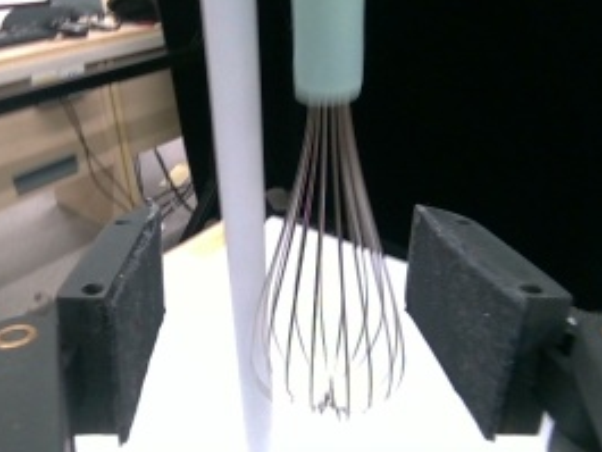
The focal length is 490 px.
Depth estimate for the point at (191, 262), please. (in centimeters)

Approx. 58.8 cm.

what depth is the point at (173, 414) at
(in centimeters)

Approx. 39.0 cm.

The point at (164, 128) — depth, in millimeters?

Approx. 1795 mm.

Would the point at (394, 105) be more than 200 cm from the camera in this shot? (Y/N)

N.

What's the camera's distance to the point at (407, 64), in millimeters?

Approx. 1115 mm.

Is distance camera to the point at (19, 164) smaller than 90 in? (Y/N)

Y.

